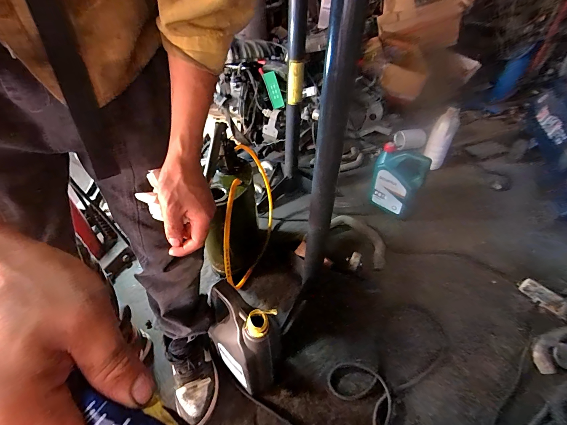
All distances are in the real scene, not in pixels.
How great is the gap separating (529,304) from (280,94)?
53.90 inches

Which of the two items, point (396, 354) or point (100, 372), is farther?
point (396, 354)

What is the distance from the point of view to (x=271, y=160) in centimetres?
155.4

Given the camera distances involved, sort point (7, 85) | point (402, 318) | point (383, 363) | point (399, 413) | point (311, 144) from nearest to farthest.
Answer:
point (7, 85), point (399, 413), point (383, 363), point (402, 318), point (311, 144)

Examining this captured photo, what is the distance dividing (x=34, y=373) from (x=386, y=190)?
1.262 m

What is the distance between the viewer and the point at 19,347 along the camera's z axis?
0.394 ft

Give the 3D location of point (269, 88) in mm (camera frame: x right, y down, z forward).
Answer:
(-74, -665, 1515)

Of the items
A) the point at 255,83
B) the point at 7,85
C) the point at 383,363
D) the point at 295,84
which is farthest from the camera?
the point at 255,83

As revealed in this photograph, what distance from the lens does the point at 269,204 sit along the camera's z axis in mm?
1249

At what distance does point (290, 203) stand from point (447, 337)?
2.842 ft

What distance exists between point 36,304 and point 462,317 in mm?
1099

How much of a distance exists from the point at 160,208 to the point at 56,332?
24.2 centimetres

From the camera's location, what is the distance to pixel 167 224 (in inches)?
14.32

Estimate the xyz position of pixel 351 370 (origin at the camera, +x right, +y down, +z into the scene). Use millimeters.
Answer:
(188, 436, 778)

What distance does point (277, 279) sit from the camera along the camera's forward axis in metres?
1.057

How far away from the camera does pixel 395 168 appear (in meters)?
1.195

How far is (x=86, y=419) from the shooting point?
0.141 metres

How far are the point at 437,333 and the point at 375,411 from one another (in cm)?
33.6

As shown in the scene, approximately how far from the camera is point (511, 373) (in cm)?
75.8

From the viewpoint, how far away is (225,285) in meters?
0.621

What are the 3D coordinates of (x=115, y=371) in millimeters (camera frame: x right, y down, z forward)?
(-88, 83, 147)

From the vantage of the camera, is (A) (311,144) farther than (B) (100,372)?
Yes
